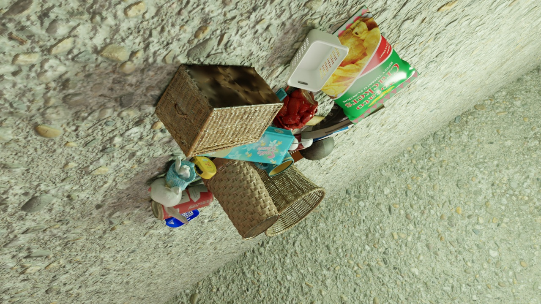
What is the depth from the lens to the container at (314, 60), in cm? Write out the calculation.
Edge pixels: (332, 34), (299, 88)
True size across the view: about 12.9 cm
Apparent size = sqrt((332 - 299)^2 + (88 - 34)^2) = 63 px
Focal length: about 390 px
Depth = focal length * true size / apparent size = 390 * 12.9 / 63 = 79.9 cm
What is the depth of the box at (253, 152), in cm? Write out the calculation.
Edge pixels: (200, 154), (279, 163)
True size across the view: about 19.0 cm
Apparent size = sqrt((279 - 200)^2 + (163 - 154)^2) = 80 px
Depth = focal length * true size / apparent size = 390 * 19.0 / 80 = 92.6 cm
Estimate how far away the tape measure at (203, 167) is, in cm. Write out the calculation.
Edge pixels: (194, 156), (211, 177)
True size across the view: about 7.0 cm
Apparent size = sqrt((211 - 194)^2 + (177 - 156)^2) = 27 px
Depth = focal length * true size / apparent size = 390 * 7.0 / 27 = 101.1 cm
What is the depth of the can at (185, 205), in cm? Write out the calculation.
Edge pixels: (152, 213), (211, 192)
True size across the view: about 17.5 cm
Apparent size = sqrt((211 - 152)^2 + (213 - 192)^2) = 63 px
Depth = focal length * true size / apparent size = 390 * 17.5 / 63 = 108.3 cm
